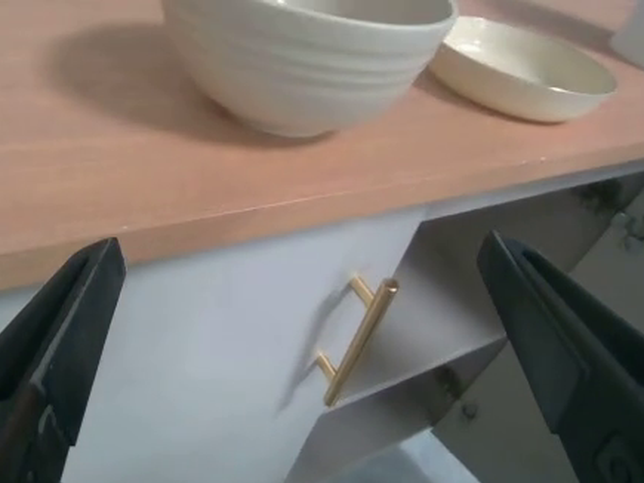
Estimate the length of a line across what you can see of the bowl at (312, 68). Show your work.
True size ≈ 10.8 cm
Edge pixels: (187, 68), (422, 68)
Size in the image = 422 - 187 = 235 px
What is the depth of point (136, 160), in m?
0.198
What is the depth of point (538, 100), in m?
0.315
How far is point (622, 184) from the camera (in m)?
0.556
